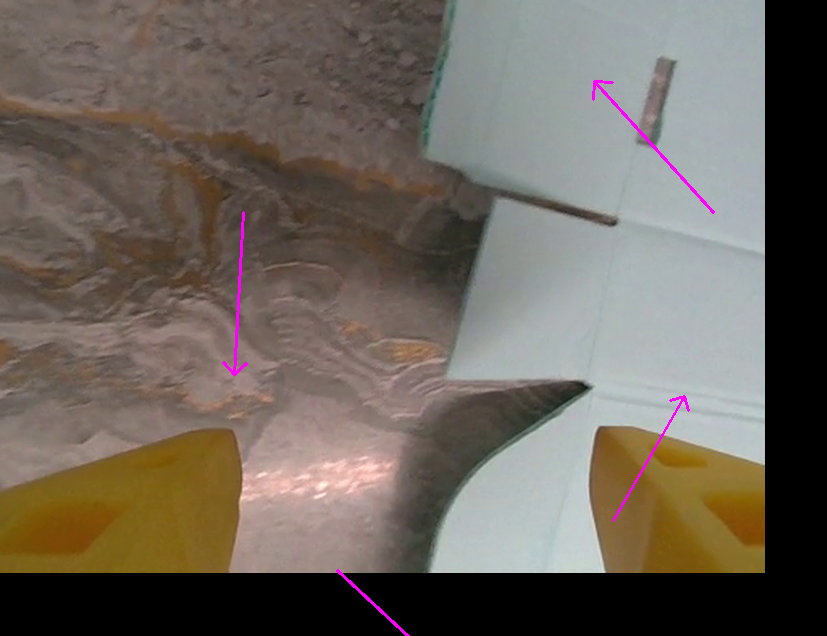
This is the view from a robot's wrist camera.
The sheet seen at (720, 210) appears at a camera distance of 15.3 cm.
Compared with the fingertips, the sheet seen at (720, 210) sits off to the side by 7.5 cm to the right.
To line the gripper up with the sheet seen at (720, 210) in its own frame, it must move 0.9 cm up.
